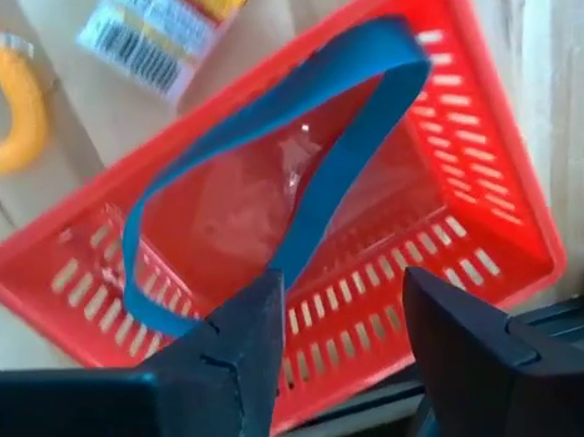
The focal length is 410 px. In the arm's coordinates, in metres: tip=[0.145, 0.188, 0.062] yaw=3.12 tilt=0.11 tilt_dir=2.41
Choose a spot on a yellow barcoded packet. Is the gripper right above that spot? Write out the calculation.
Yellow barcoded packet: pixel (161, 31)
Going straight down, the gripper lands at: (324, 188)
Error right in the picture ≈ -0.054 m
Error up in the picture ≈ 0.060 m
Picture right, in the arm's axes = (cos(yaw), sin(yaw)) = (cos(3.12), sin(3.12)) = (-1.000, 0.022)
Picture up, in the arm's axes = (-sin(yaw), cos(yaw)) = (-0.022, -1.000)
Move = error right · picture right + error up · picture up = -0.054 · (-1.000, 0.022) + 0.060 · (-0.022, -1.000) = (0.053, -0.061) m
New position = tip + move = (0.145, 0.188) + (0.053, -0.061) = (0.198, 0.127) m
Distance to move = √(0.053² + (-0.061)²) = 0.081 m
Lined up (within 0.02 m)? 0.081 ≥ 0.02, so no
